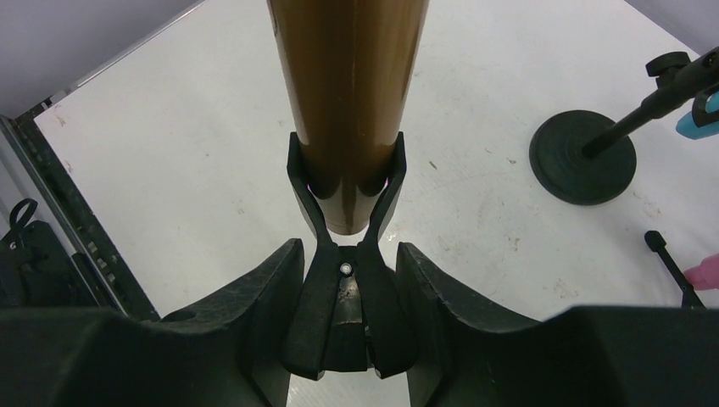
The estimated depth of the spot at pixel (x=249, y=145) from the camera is 18 inches.
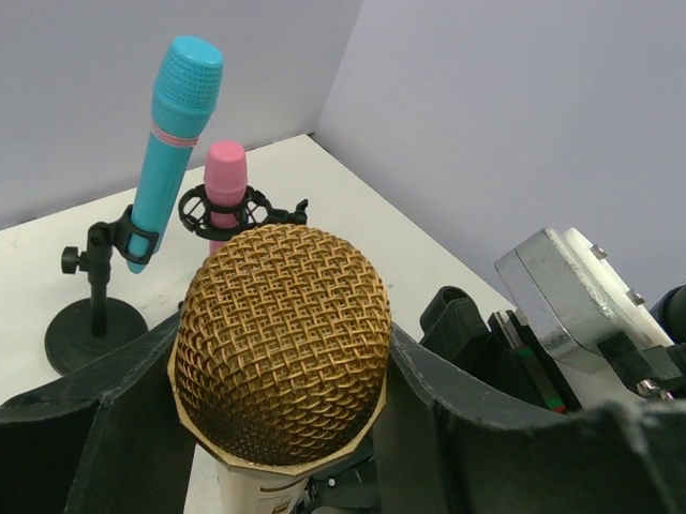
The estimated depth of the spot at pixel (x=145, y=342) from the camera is 4 inches.
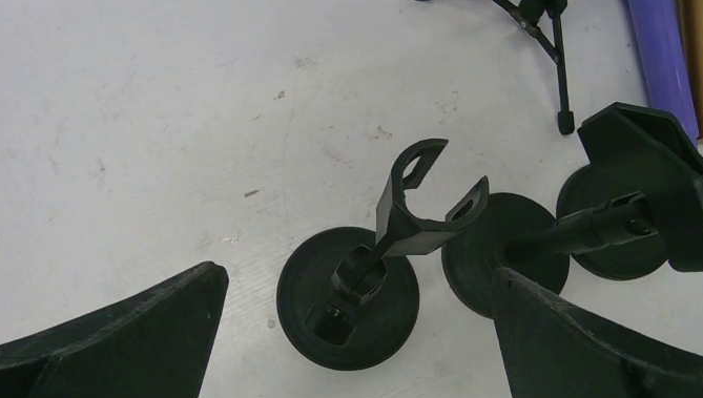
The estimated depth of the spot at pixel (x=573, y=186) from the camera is 16 inches.
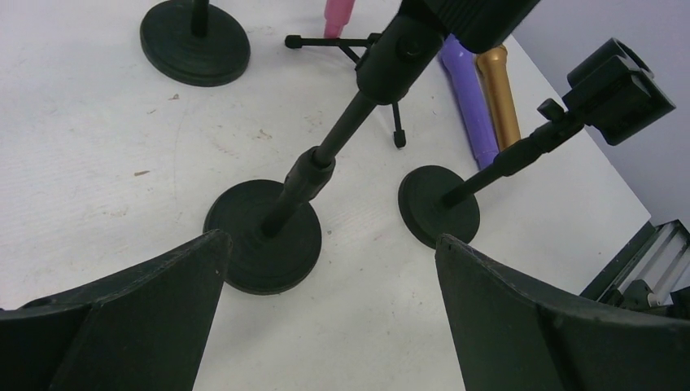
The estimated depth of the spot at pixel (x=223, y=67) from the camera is 15 inches.
